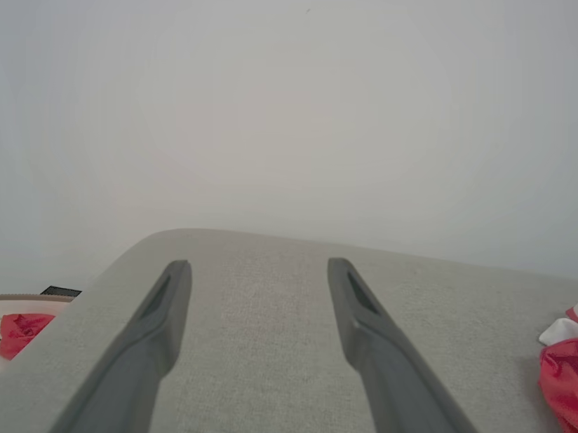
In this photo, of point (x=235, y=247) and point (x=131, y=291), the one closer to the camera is point (x=131, y=291).
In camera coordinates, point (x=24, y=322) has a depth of 619mm.
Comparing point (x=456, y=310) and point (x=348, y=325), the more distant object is point (x=456, y=310).
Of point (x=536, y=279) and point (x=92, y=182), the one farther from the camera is point (x=92, y=182).
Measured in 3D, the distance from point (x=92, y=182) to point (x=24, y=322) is 318mm.
